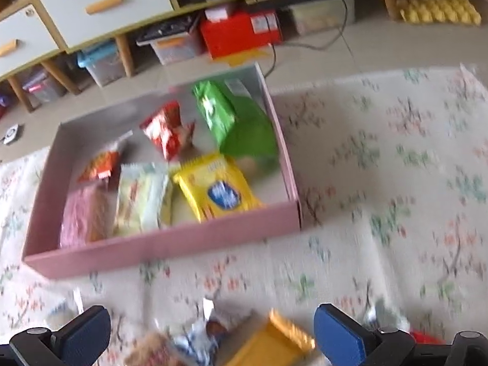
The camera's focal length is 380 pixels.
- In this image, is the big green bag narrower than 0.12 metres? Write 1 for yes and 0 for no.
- 1
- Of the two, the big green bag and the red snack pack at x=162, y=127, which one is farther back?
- The red snack pack
